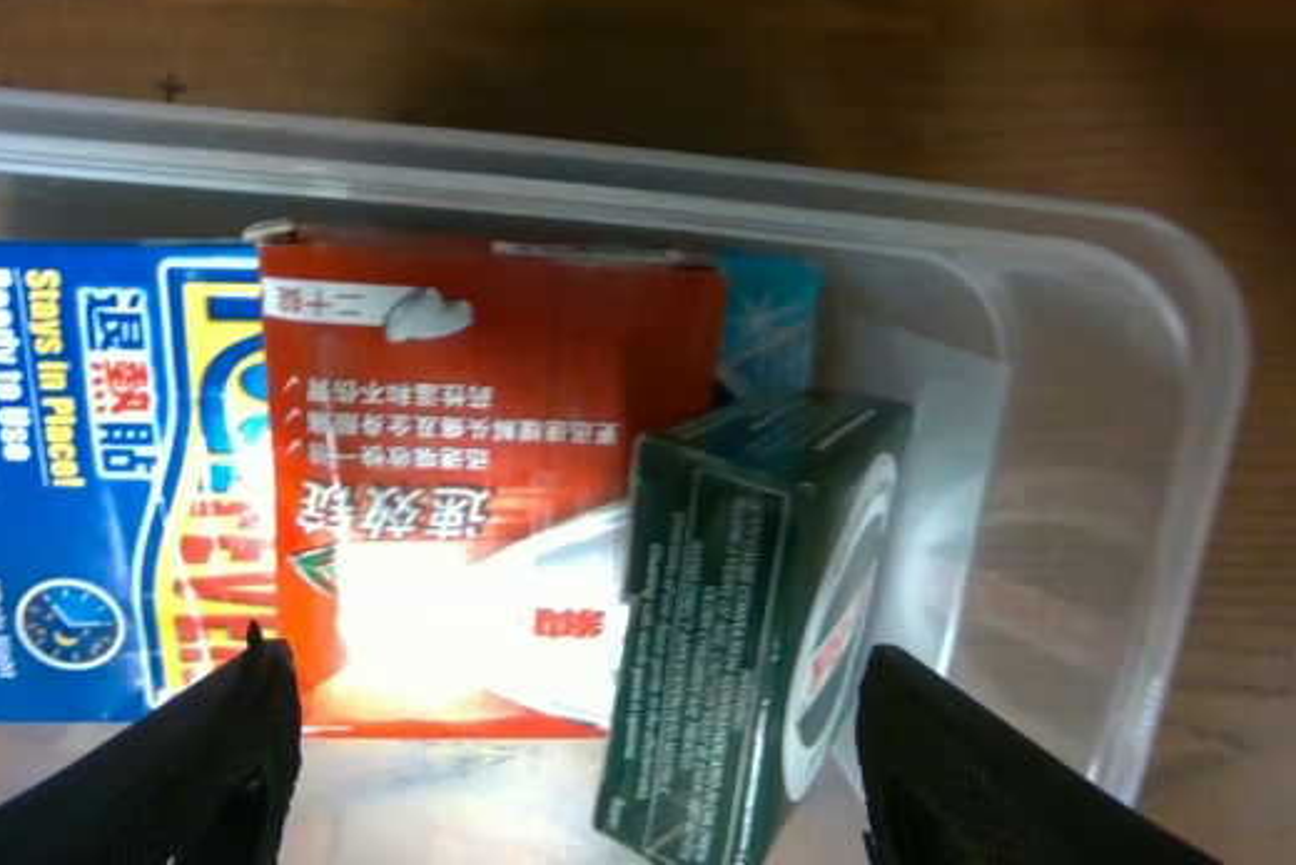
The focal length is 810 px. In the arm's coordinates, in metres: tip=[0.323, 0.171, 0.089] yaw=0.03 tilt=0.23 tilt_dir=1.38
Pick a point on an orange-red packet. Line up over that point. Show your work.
Orange-red packet: pixel (477, 367)
Spot straight below the gripper: (565, 568)
Error right in the picture: about -0.014 m
Error up in the picture: about 0.034 m
Picture right, in the arm's axes = (cos(yaw), sin(yaw)) = (cos(0.03), sin(0.03)) = (1.000, 0.030)
Picture up, in the arm's axes = (-sin(yaw), cos(yaw)) = (-0.030, 1.000)
Move = error right * picture right + error up * picture up = -0.014 * (1.000, 0.030) + 0.034 * (-0.030, 1.000) = (-0.015, 0.034) m
Target = tip + move = (0.323, 0.171) + (-0.015, 0.034) = (0.308, 0.205) m
Length of the move = sqrt((-0.015)^2 + 0.034^2) = 0.037 m
Lined up before the move (within 0.02 m)? 0.037 >= 0.02, so no
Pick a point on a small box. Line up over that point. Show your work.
Small box: pixel (766, 482)
Spot straight below the gripper: (565, 568)
Error right in the picture: about 0.028 m
Error up in the picture: about 0.021 m
Picture right, in the arm's axes = (cos(yaw), sin(yaw)) = (cos(0.03), sin(0.03)) = (1.000, 0.030)
Picture up, in the arm's axes = (-sin(yaw), cos(yaw)) = (-0.030, 1.000)
Move = error right * picture right + error up * picture up = 0.028 * (1.000, 0.030) + 0.021 * (-0.030, 1.000) = (0.027, 0.022) m
Target = tip + move = (0.323, 0.171) + (0.027, 0.022) = (0.350, 0.193) m
Length of the move = sqrt(0.027^2 + 0.022^2) = 0.035 m
Lined up before the move (within 0.02 m)? 0.035 >= 0.02, so no
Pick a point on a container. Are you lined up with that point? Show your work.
Container: pixel (1038, 315)
Spot straight below the gripper: (565, 568)
Error right in the picture: about 0.113 m
Error up in the picture: about 0.039 m
Picture right, in the arm's axes = (cos(yaw), sin(yaw)) = (cos(0.03), sin(0.03)) = (1.000, 0.030)
Picture up, in the arm's axes = (-sin(yaw), cos(yaw)) = (-0.030, 1.000)
Move = error right * picture right + error up * picture up = 0.113 * (1.000, 0.030) + 0.039 * (-0.030, 1.000) = (0.112, 0.042) m
Target = tip + move = (0.323, 0.171) + (0.112, 0.042) = (0.435, 0.213) m
Length of the move = sqrt(0.112^2 + 0.042^2) = 0.120 m
Lined up (within 0.02 m)? 0.120 >= 0.02, so no
